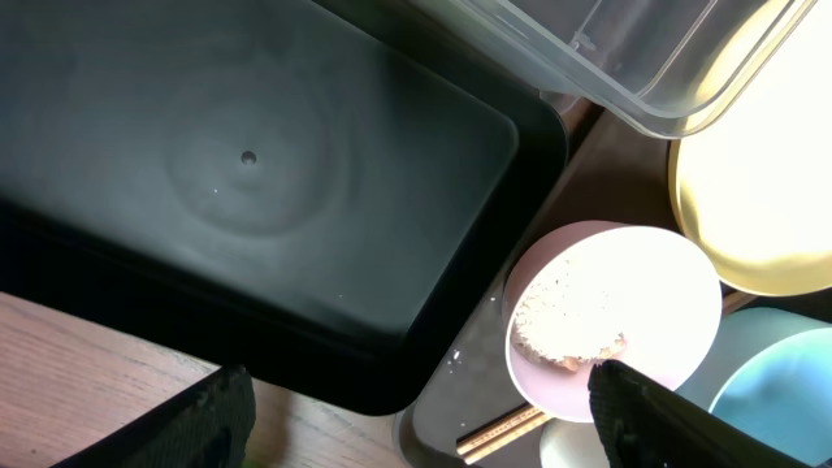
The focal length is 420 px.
how much distance between gripper fingers and the whitish-pink bowl at (654, 265)
Report lengths in m. A rough figure will do. Tell me briefly.
Something like 0.20 meters.

Distance between end-effector fingertips and the black tray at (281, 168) in m? A rough figure will do. Answer in a sentence.
I estimate 0.16 meters.

For alignment with the light blue bowl at (761, 381), would you move the gripper left or right? Tell me briefly.
From what I can see, right.

What's the depth to the light blue bowl at (761, 381) in m? A rough figure will do. Answer in a sentence.
I'd say 0.31 meters.

